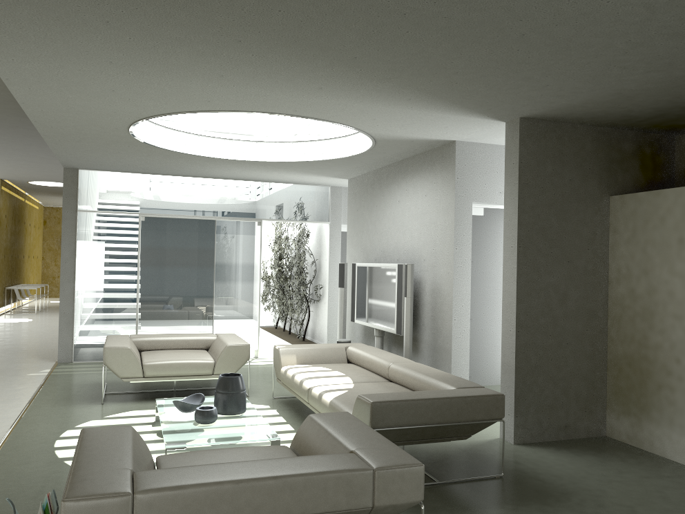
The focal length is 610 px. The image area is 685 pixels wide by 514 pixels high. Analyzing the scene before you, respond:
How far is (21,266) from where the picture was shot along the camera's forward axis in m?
17.8

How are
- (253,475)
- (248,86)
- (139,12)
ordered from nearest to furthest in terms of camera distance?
(253,475) < (139,12) < (248,86)

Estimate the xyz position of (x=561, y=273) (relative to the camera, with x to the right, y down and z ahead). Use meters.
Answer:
(1.86, 0.14, 5.20)

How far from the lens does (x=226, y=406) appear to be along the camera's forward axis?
4.96 metres

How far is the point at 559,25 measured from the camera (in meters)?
3.14

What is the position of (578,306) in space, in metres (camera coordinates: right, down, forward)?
(2.03, 0.42, 5.25)

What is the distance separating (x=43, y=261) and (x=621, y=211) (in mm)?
21389

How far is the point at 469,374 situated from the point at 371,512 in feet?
12.4

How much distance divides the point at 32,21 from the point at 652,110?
432cm

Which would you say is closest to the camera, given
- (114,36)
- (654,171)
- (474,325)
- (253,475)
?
(253,475)

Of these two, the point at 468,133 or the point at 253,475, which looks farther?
the point at 468,133

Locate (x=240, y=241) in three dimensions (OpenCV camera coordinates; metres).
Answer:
(-1.54, -0.24, 9.28)

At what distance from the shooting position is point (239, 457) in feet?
10.5

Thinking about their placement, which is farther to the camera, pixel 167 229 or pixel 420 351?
pixel 167 229

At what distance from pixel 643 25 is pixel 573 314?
108 inches

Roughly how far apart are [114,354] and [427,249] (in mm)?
3384

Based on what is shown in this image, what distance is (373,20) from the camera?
3129 mm

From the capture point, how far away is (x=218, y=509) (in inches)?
94.9

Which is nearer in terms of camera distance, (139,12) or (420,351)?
(139,12)

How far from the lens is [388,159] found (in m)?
7.27

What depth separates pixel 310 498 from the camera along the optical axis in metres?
2.54

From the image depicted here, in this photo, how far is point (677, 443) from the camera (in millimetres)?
4648

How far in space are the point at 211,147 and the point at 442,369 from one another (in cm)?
373
